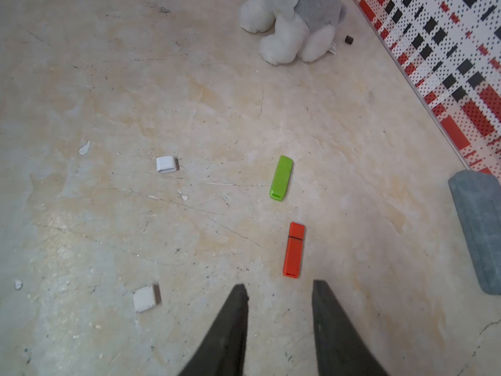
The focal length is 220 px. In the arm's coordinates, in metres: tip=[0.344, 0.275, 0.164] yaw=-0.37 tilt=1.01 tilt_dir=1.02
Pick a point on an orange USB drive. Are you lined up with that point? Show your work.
Orange USB drive: pixel (296, 229)
Going straight down, the gripper lands at: (237, 307)
Offset right in the image: about 0.062 m
Offset up in the image: about 0.076 m
Image right, in the arm's axes = (cos(yaw), sin(yaw)) = (cos(-0.37), sin(-0.37)) = (0.932, -0.362)
Image up, in the arm's axes = (-sin(yaw), cos(yaw)) = (0.362, 0.932)
Move = offset right * image right + offset up * image up = 0.062 * (0.932, -0.362) + 0.076 * (0.362, 0.932) = (0.085, 0.048) m
Goal = tip + move = (0.344, 0.275) + (0.085, 0.048) = (0.429, 0.323) m
Distance to move = sqrt(0.085^2 + 0.048^2) = 0.098 m
Lined up (within 0.02 m)? 0.098 >= 0.02, so no
